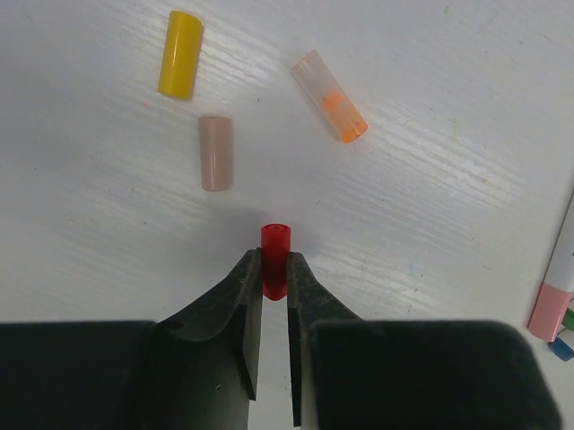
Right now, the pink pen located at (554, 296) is 14.7 cm from the gripper tips.
